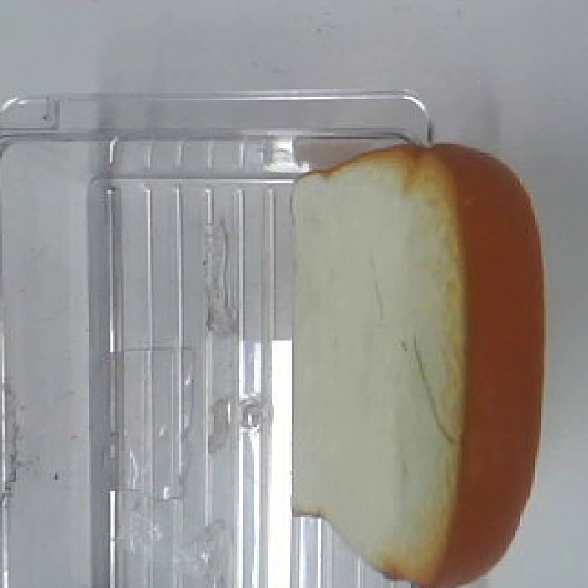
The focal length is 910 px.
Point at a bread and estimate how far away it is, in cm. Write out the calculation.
Pixel: (417, 247)
Endpoints: (416, 583), (420, 148)
Size in pixels = √((420 − 416)² + (583 − 148)²) = 435 px
Real size ≈ 9.7 cm
Depth = focal length × real size / size in pixels = 910 × 9.7 / 435 = 20.3 cm
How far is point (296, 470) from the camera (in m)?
0.303
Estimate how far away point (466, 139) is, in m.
0.298
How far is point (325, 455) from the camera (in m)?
0.270
